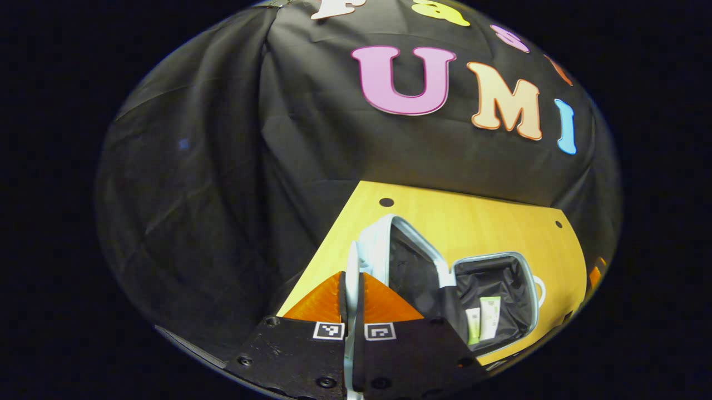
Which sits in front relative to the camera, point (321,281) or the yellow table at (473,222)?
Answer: Point (321,281).
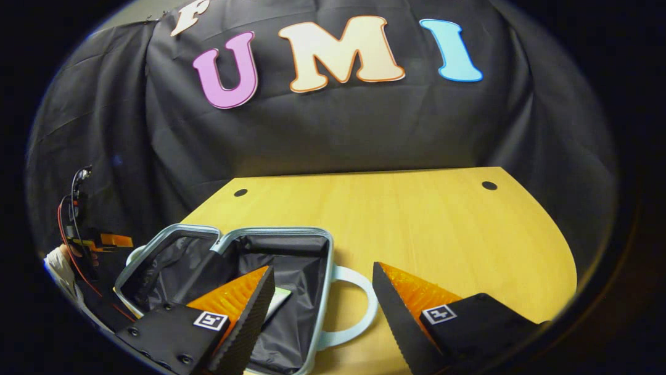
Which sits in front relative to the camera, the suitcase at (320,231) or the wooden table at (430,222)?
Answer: The suitcase.
